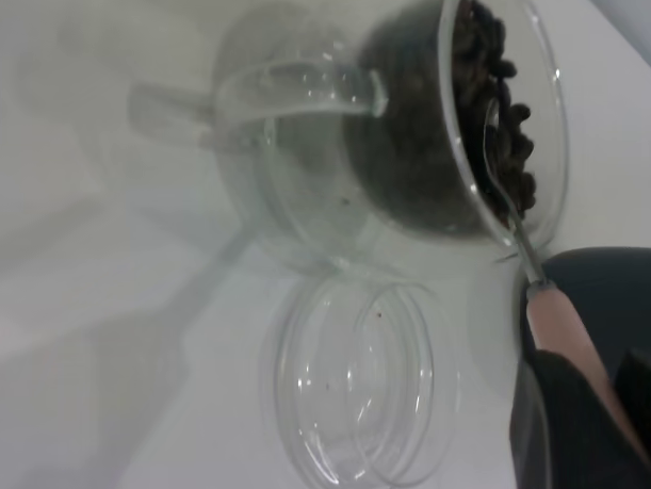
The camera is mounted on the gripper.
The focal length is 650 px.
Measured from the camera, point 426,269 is 315 millimetres away.
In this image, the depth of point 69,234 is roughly 179 millimetres.
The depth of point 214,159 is 221 millimetres.
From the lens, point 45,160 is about 176 millimetres away.
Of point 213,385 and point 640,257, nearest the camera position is point 213,385.
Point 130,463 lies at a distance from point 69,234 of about 67 millimetres.
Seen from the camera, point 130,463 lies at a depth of 187 millimetres.
